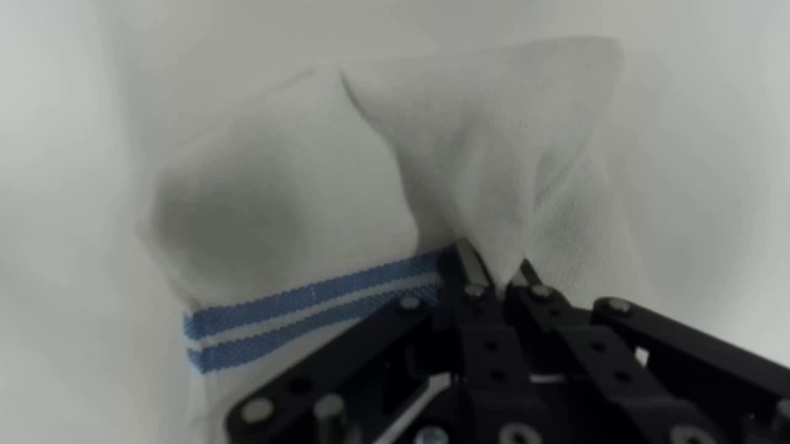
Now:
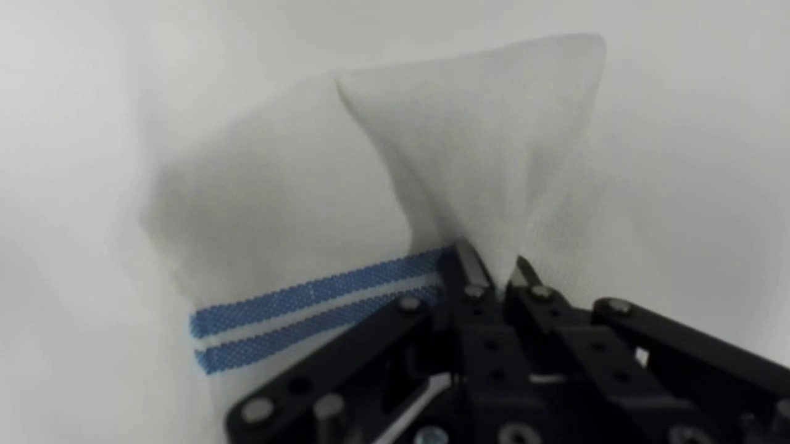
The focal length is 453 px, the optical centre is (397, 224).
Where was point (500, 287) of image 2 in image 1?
moved
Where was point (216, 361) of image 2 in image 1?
moved
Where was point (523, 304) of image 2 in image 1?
on the gripper
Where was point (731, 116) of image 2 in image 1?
out of view
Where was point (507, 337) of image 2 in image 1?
on the gripper
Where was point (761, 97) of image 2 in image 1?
out of view
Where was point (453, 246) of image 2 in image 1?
moved
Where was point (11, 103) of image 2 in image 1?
out of view
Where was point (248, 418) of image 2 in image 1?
on the gripper
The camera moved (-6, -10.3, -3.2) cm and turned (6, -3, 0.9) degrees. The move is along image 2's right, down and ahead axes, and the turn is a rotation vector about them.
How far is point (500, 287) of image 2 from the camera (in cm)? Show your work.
Same point in image 1: it moved, so can't triangulate
Depth ≈ 14.1 cm
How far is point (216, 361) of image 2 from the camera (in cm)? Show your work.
Same point in image 1: it moved, so can't triangulate
Depth ≈ 15.9 cm
